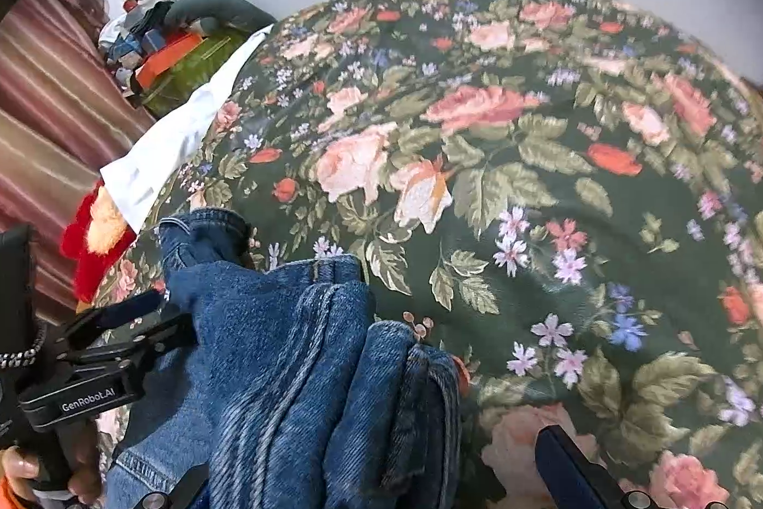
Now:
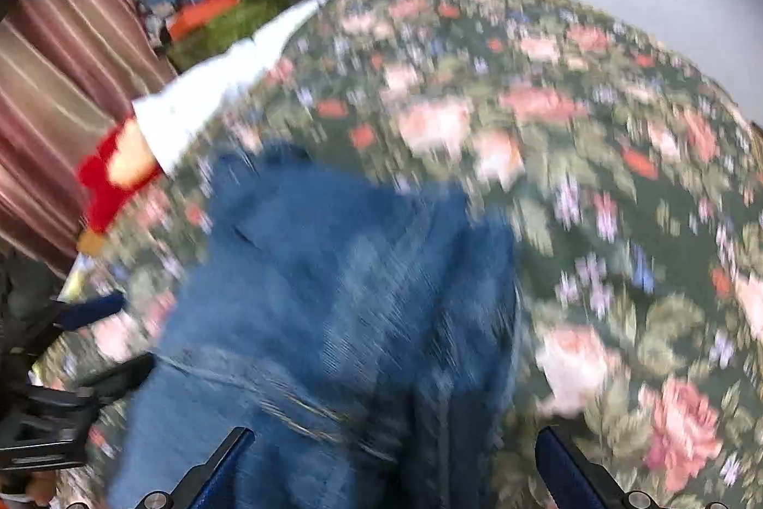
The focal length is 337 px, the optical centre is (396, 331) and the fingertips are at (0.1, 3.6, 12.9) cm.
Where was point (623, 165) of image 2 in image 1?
[590, 164]
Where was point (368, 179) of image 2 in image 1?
[291, 238]
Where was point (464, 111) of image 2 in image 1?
[383, 136]
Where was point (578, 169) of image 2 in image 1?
[524, 184]
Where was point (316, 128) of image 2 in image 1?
[248, 182]
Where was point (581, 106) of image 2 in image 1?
[531, 95]
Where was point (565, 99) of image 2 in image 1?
[511, 92]
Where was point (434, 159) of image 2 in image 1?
[350, 205]
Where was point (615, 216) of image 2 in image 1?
[582, 247]
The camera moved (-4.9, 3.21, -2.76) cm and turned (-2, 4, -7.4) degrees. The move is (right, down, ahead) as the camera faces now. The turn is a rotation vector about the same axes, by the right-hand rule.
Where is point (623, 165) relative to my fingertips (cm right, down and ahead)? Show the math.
In image 1: (590, 164)
Lens distortion: too large to triangulate
Estimated depth ≈ 14.8 cm
Right of the camera ≈ 13.5 cm
Down from the camera ≈ -9.8 cm
From the fingertips = (right, down, depth) - fingertips = (13.5, -9.8, 14.8) - (0.1, 3.6, 12.9) = (13.4, -13.4, 1.9) cm
Would closing now pinch that exact spot? no
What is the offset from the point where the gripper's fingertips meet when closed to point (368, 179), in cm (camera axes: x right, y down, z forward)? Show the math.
In image 1: (291, 238)
Lens distortion: small
Without the rotation = (291, 238) rotated by (2, -4, 7.4) degrees = (278, 208)
Parallax in x = 278 - 368 = -90 px
Pixels from centre = 278 - 396 = -118 px
Depth = (focal length × move right - pixels from centre × move ahead) / parallax = (337 × (-4.9) - (-118) × (-2.76)) / (-90) = (-1651.3 - 325.68) / (-90) = -1976.98 / (-90) = 22.0 cm
Right of the camera ≈ -2.0 cm
Down from the camera ≈ -10.7 cm
From the fingertips = (right, down, depth) - fingertips = (-2.0, -10.7, 22.0) - (0.1, 3.6, 12.9) = (-2.1, -14.3, 9.1) cm
Would closing now pinch that exact spot? no
